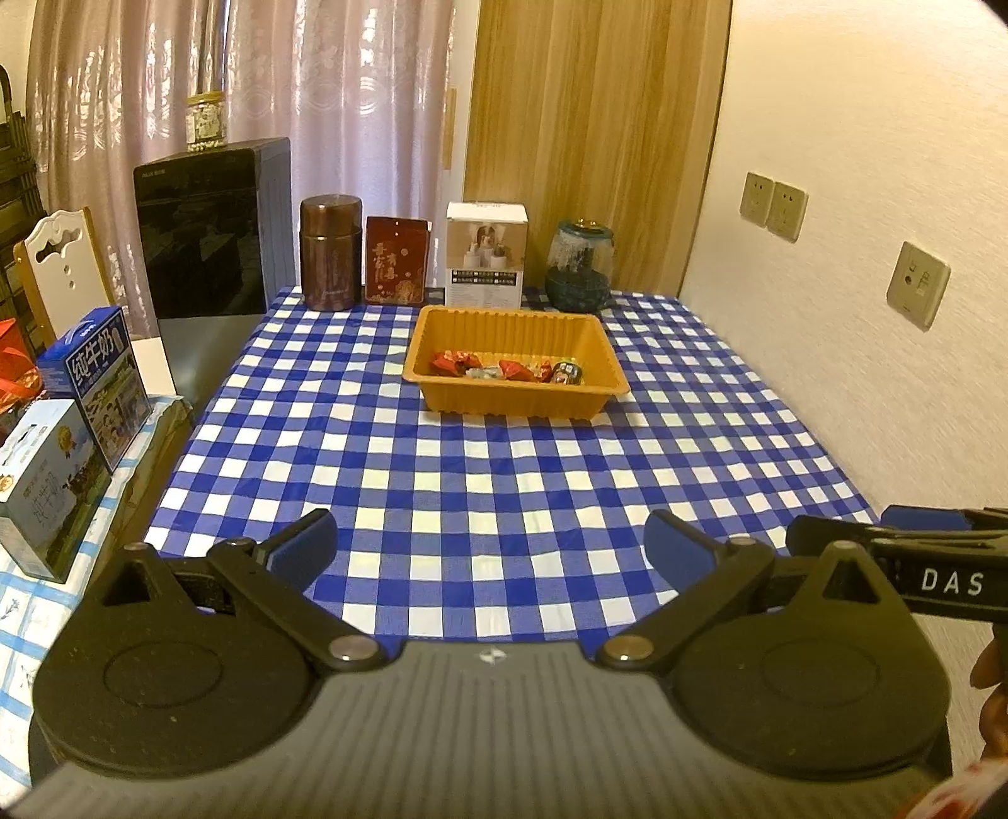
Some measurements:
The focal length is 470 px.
Hey, quick one: which is bigger in the real world, the orange tray at (441, 391) or the brown canister at (331, 252)? The orange tray.
In the wrist camera image, does the brown canister at (331, 252) need to be moved right or left to be at the white box at (486, 252)? Right.
Measured from the camera's view, what's the offset of the red pouch at (397, 262) from the white box at (486, 252) in left/right, up/down and forward/back? (in cm) Left by 15.5 centimetres, down by 0.5 centimetres, forward by 2.9 centimetres.
To get to the orange tray at (441, 391), does the red pouch at (397, 262) need to travel up or down in the frame? Down.
